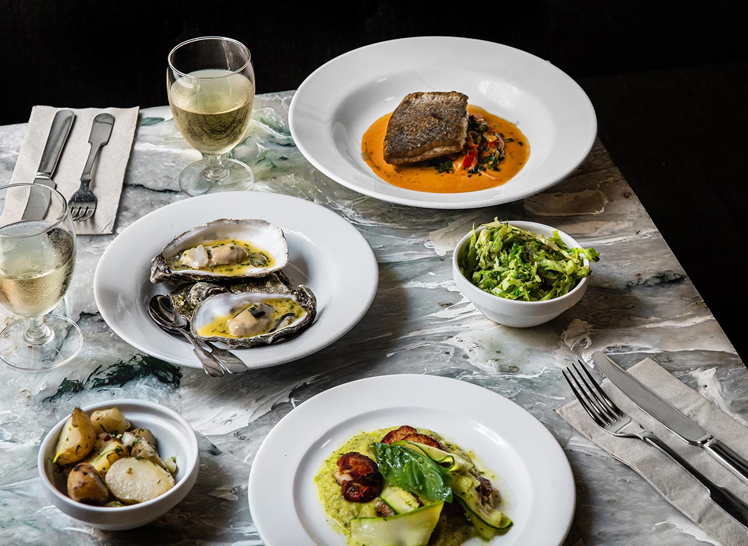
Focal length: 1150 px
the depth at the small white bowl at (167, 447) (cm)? 85.6 cm
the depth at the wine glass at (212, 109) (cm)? 112.2 cm
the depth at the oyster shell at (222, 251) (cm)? 101.3 cm
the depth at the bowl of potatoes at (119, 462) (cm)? 82.1 cm
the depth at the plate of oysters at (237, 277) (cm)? 99.7 cm
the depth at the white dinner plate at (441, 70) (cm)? 134.5 cm
